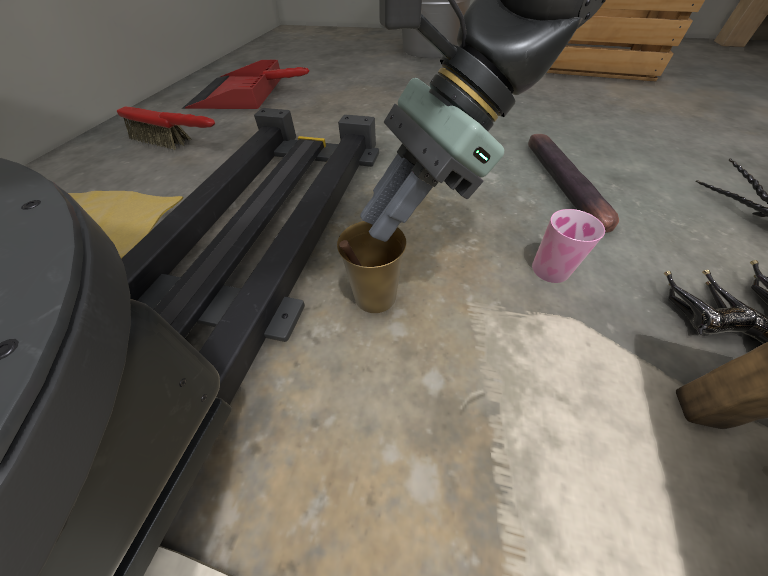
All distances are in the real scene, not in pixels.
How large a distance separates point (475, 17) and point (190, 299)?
41.2cm

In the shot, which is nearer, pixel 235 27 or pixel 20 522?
pixel 20 522

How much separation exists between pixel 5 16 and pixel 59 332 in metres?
0.96

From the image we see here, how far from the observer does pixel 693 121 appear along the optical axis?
2.398ft

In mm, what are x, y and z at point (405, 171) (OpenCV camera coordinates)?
(21, -114, 300)

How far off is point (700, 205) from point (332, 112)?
0.80 m

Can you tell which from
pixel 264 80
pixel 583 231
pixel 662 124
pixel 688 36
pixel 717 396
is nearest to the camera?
pixel 717 396

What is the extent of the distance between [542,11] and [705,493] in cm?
41.7

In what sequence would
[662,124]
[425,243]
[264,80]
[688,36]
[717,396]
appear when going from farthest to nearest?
[688,36] → [264,80] → [662,124] → [425,243] → [717,396]

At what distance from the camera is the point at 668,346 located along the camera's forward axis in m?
0.36

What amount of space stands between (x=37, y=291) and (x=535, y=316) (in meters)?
0.43

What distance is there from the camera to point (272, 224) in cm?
52.2

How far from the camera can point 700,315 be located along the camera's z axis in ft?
1.19

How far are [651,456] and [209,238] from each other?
630 mm

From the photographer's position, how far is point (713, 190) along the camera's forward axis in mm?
536

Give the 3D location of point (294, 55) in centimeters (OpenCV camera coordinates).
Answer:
(-33.0, -85.8, 113.0)

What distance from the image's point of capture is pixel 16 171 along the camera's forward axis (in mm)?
183

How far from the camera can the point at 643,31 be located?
0.82 meters

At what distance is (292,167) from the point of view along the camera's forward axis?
0.58m

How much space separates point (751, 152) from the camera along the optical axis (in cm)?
63.7

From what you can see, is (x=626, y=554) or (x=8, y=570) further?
(x=626, y=554)

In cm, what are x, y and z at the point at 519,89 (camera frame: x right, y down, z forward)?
(10.4, -15.3, 23.6)

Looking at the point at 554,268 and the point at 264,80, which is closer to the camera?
the point at 554,268
